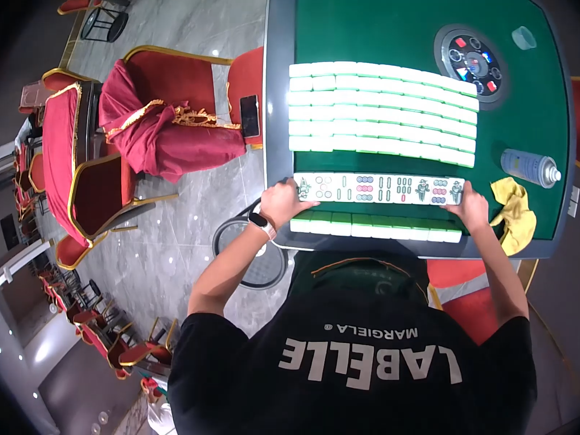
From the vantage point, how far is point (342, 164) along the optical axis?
1.491ft

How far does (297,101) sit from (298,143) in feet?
0.274

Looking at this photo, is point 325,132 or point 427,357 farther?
point 325,132

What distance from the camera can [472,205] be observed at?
0.346 m

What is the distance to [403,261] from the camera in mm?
481

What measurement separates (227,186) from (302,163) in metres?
1.028

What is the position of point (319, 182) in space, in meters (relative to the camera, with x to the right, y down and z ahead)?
(0.061, -0.072, 0.457)

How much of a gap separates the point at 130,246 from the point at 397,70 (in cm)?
255.3

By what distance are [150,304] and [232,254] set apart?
105.74 inches

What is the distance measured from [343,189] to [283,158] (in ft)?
0.482

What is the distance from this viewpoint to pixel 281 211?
0.440 metres

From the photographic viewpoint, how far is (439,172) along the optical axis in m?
0.396

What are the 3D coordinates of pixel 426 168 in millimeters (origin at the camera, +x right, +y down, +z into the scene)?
(289, -107, 403)

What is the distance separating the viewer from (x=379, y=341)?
0.225 metres

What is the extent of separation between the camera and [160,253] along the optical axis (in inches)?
71.28

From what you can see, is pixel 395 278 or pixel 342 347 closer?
pixel 342 347

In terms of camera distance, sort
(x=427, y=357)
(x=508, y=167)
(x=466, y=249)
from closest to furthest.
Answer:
1. (x=427, y=357)
2. (x=508, y=167)
3. (x=466, y=249)

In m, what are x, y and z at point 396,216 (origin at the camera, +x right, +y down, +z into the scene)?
(0.241, -0.004, 0.469)

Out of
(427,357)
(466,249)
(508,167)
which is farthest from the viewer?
(466,249)

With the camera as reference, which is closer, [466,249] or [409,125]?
[409,125]

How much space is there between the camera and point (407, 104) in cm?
33.2

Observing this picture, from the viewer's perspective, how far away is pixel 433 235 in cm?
40.0

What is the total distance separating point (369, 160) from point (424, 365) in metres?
0.385
